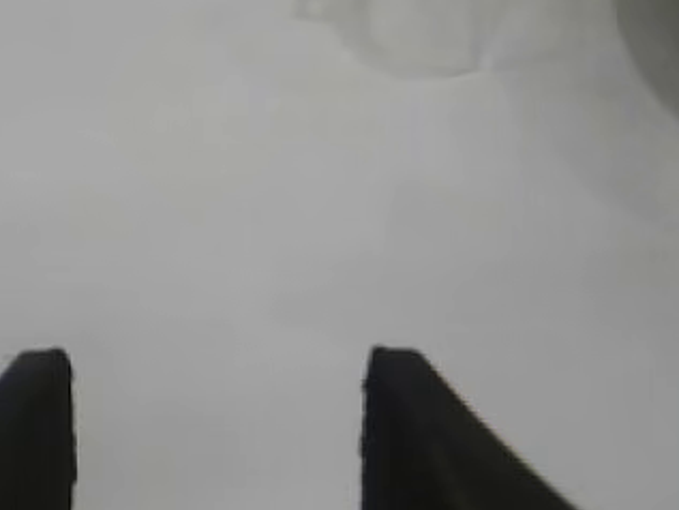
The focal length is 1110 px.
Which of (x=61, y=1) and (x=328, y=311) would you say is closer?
(x=328, y=311)

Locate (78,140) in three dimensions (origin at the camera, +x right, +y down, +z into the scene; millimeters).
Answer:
(-102, -45, 426)

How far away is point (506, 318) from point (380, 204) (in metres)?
0.063

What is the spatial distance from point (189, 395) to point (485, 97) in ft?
0.562

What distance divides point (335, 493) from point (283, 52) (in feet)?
0.611

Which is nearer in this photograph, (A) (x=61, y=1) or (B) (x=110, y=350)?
(B) (x=110, y=350)

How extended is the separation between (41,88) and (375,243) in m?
0.150

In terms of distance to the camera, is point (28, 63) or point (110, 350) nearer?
point (110, 350)

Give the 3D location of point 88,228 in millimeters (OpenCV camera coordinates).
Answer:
(-93, -10, 406)

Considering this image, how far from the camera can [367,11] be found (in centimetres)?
46.9

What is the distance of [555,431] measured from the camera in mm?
376

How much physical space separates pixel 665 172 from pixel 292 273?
0.147 m

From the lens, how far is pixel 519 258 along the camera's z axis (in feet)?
1.345

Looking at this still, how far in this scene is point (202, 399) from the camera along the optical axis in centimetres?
37.5

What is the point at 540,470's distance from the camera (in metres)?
0.369

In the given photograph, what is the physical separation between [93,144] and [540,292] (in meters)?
0.177

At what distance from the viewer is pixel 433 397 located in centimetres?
11.0

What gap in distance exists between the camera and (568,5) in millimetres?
477

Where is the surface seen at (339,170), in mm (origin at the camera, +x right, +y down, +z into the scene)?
(0, -33, 426)

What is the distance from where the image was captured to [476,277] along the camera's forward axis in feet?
1.328

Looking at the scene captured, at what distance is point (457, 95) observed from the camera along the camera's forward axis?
44.8 cm
